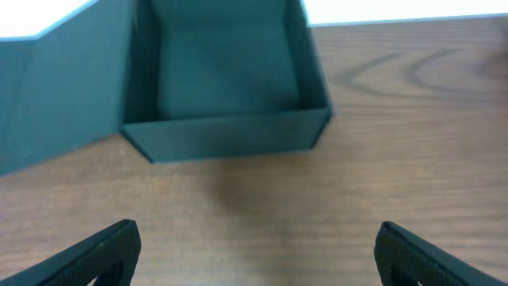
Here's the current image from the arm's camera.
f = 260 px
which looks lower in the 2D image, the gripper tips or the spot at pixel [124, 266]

the spot at pixel [124, 266]

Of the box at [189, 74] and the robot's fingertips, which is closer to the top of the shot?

the box at [189, 74]

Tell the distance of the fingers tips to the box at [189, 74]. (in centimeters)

28.1

